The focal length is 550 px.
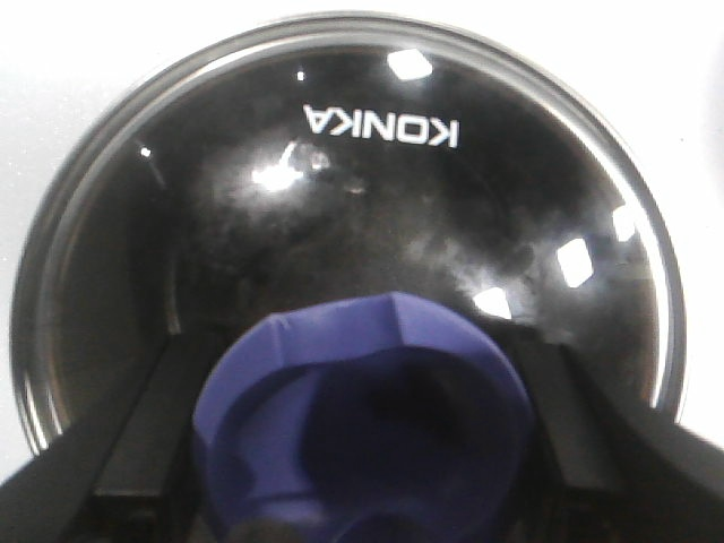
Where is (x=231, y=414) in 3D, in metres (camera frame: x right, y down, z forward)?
(-0.020, 0.026, 0.085)

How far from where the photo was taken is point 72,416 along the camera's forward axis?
0.14 metres

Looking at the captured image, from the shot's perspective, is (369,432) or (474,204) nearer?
(369,432)

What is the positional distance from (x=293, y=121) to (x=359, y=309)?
85mm

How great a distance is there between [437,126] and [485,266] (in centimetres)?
4.5

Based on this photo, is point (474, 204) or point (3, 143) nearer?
point (474, 204)

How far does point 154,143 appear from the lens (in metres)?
0.15

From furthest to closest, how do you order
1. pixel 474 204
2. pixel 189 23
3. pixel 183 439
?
pixel 189 23, pixel 474 204, pixel 183 439

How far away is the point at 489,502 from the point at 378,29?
0.384 ft

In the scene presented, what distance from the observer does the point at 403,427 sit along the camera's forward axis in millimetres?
92

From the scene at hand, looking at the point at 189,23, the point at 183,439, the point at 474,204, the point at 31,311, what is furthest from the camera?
the point at 189,23

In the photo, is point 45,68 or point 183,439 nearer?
point 183,439

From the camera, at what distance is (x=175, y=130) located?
0.499 feet

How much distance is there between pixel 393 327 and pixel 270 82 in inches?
3.66

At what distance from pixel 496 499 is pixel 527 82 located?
0.11 meters

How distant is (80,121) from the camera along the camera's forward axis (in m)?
0.22

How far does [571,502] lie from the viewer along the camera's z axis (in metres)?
0.07

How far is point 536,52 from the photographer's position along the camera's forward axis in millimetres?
226

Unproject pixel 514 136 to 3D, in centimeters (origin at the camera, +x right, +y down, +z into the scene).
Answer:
(4.3, -3.1, 15.8)

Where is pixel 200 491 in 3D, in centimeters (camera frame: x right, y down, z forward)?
(-2.5, 3.8, 8.6)

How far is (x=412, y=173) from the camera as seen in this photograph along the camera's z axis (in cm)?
16.5

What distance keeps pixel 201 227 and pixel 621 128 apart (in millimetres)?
174

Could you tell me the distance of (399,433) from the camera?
9.2cm
